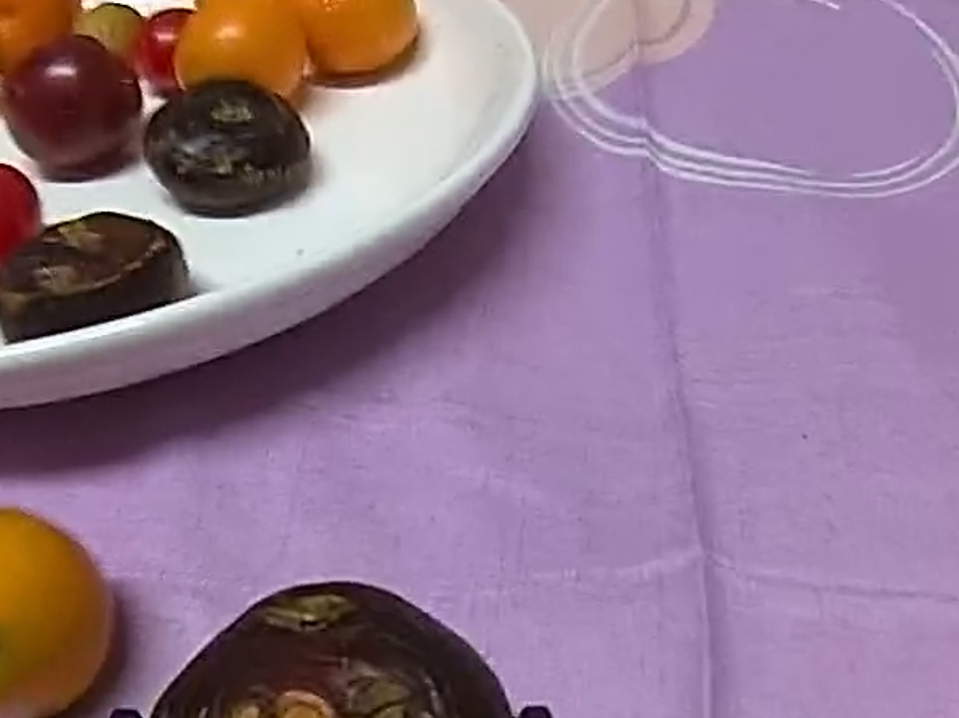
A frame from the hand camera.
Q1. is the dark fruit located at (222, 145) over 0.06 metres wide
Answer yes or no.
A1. no

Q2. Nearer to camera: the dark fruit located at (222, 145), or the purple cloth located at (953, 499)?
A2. purple cloth

